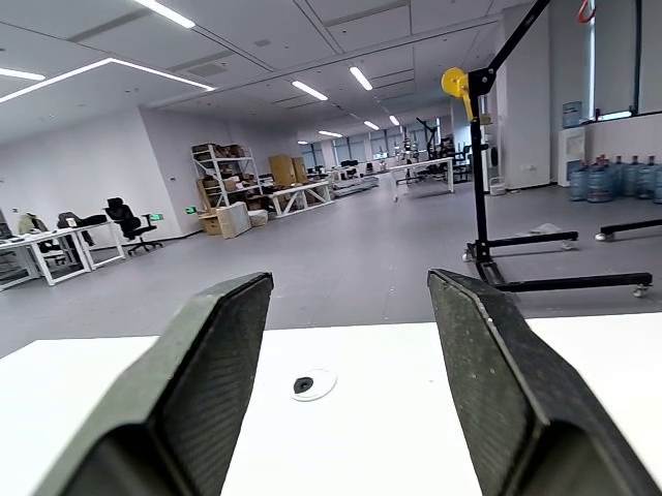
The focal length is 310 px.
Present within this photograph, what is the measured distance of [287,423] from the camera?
334 mm

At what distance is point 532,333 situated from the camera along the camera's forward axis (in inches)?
2.45

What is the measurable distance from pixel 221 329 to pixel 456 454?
0.897ft

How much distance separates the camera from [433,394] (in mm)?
333

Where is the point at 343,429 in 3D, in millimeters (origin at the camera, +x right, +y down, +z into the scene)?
(1, 164, 311)

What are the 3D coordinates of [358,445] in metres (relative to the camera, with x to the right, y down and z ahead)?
(0.014, 0.169, 0.291)

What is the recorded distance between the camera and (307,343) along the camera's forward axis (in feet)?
1.558

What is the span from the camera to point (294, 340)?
1.603ft

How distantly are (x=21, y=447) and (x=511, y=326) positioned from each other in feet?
1.836

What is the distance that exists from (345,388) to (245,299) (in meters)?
0.319

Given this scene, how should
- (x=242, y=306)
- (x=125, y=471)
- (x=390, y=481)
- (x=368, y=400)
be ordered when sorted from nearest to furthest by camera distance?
(x=125, y=471)
(x=242, y=306)
(x=390, y=481)
(x=368, y=400)

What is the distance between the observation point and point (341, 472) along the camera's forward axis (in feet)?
0.879

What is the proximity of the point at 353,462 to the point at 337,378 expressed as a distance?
0.114m

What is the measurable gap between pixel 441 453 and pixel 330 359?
0.190 m

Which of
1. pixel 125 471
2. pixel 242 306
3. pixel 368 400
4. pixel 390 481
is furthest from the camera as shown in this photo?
pixel 368 400

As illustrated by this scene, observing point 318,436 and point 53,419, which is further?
point 53,419

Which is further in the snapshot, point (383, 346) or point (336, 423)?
point (383, 346)

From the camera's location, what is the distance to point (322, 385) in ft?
1.236

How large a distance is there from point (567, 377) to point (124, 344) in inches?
27.96

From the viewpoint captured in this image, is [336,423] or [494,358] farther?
[336,423]

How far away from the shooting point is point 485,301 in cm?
7.0

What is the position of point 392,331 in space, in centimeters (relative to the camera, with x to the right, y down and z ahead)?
(7.3, 10.0, 46.1)

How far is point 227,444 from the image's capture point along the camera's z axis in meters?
0.070
